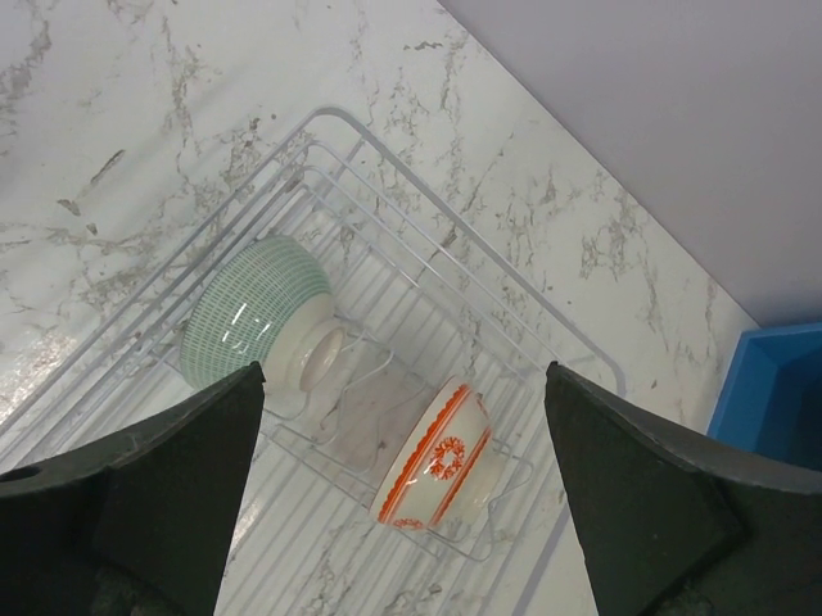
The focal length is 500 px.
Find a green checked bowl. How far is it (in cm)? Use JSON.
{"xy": [263, 311], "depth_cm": 27.5}
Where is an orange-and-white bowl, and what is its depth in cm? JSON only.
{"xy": [446, 469], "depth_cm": 30.1}
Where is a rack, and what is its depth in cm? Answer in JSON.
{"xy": [432, 302], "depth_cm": 45.8}
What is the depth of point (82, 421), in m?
0.336
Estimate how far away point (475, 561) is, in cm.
43.2
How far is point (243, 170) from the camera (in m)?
0.408
